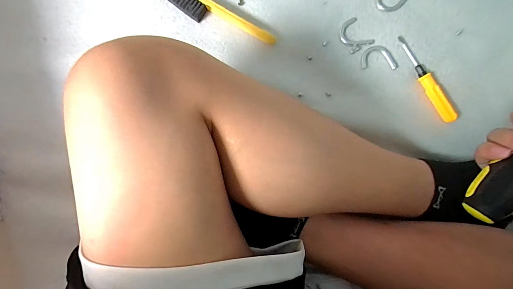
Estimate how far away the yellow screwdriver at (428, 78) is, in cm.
35.1
